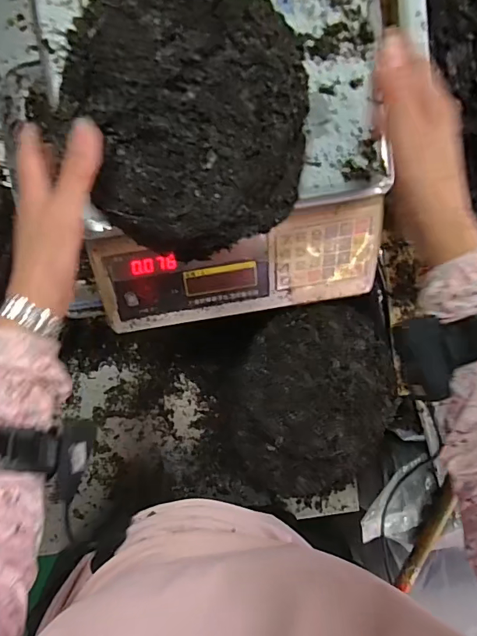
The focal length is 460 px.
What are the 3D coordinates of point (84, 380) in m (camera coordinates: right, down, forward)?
(-0.251, 0.110, 0.725)

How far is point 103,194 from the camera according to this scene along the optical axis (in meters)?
0.398

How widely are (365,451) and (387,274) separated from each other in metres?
0.236

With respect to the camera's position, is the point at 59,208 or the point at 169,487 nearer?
the point at 59,208

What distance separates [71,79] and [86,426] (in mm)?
275

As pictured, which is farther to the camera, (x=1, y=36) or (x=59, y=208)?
(x=1, y=36)

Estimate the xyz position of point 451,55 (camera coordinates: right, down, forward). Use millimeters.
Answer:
(219, -259, 557)

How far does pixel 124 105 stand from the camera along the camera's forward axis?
40.3 cm

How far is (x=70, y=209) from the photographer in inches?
14.17

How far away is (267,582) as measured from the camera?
10.61 inches

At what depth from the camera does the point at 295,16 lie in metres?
0.505

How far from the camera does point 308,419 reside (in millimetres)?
575

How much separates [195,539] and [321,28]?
504 millimetres

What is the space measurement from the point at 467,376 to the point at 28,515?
1.188 ft

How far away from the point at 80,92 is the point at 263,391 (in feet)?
1.187

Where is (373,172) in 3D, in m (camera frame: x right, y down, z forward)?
(0.131, -0.133, 0.499)

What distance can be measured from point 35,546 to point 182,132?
1.156ft

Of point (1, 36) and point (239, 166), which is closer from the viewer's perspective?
point (239, 166)

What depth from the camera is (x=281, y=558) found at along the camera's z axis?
0.301m

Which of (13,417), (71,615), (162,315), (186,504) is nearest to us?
(71,615)

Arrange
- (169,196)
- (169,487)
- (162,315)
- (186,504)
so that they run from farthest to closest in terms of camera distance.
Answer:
(169,487), (162,315), (186,504), (169,196)

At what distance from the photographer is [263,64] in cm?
40.8

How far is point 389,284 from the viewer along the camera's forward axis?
627 mm
